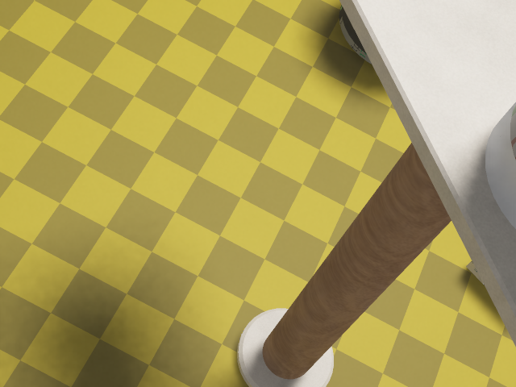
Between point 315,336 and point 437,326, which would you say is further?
point 437,326

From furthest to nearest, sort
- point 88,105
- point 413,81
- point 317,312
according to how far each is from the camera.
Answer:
point 88,105, point 317,312, point 413,81

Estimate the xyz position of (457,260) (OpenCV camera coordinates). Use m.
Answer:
(0.131, 0.044, 0.560)

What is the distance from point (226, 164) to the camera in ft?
1.813

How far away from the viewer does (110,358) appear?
474 mm

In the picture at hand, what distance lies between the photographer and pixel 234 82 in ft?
1.921

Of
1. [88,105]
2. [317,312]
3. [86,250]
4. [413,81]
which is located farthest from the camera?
[88,105]

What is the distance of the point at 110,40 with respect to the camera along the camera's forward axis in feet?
1.895

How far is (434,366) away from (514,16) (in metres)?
0.292

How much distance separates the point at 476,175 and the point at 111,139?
338mm

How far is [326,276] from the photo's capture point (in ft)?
1.269

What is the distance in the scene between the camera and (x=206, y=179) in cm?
54.4

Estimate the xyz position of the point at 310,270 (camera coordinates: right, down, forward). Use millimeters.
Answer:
(33, 48, 530)

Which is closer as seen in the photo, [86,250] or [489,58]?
[489,58]

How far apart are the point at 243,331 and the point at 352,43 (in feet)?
0.776

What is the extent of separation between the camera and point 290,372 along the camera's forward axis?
1.552 feet

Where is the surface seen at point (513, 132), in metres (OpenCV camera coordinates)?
(0.069, -0.016, 0.230)

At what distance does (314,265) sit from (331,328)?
0.121m

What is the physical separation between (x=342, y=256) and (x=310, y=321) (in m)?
0.061

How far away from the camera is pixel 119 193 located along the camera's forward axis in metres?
0.524

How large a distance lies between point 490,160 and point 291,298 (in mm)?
289

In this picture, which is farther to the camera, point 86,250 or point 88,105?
point 88,105

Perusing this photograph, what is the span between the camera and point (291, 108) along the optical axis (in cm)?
58.7
